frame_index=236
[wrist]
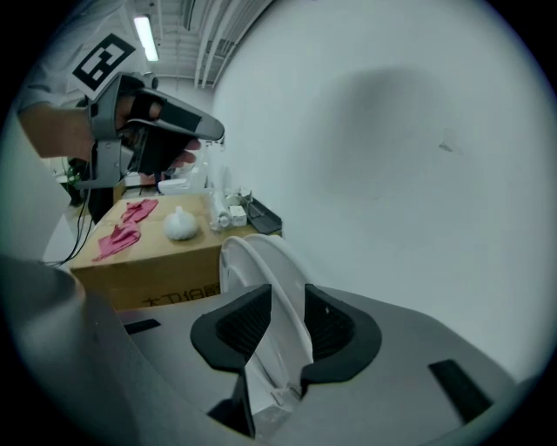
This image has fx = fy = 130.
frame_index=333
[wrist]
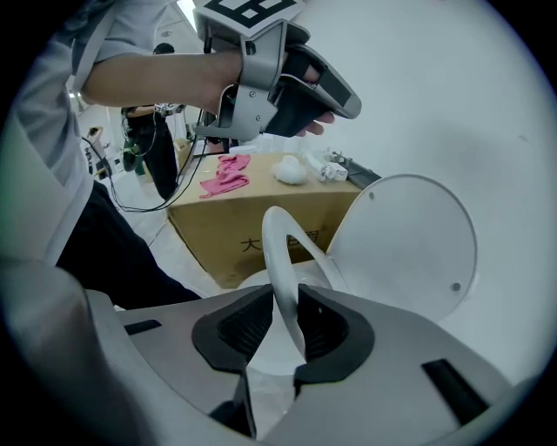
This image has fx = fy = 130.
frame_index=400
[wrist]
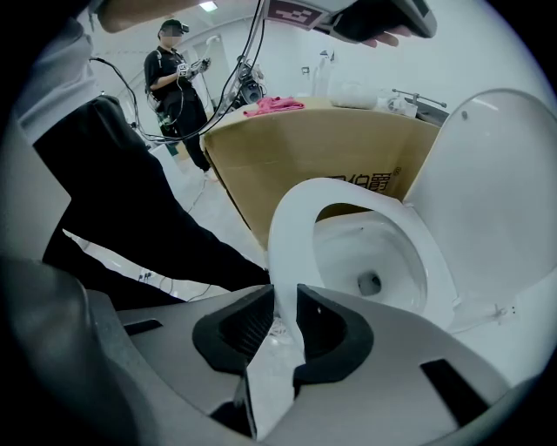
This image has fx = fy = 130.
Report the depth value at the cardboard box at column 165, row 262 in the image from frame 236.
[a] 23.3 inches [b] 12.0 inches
[b] 12.0 inches
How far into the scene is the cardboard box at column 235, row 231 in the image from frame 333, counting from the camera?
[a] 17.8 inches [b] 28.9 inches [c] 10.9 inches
[a] 17.8 inches
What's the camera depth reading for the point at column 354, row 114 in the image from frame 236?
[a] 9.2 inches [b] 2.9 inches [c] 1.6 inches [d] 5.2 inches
[a] 9.2 inches
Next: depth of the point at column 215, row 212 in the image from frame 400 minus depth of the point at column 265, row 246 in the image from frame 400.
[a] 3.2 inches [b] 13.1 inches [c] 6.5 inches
[b] 13.1 inches
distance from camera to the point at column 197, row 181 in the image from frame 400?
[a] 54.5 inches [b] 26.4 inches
[a] 54.5 inches
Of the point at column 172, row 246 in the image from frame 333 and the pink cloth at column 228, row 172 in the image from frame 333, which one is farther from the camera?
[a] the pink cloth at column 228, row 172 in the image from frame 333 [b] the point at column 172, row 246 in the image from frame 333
[b] the point at column 172, row 246 in the image from frame 333
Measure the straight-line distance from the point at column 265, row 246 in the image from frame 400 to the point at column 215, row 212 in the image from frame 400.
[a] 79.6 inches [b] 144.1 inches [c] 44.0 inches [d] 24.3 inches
[d] 24.3 inches
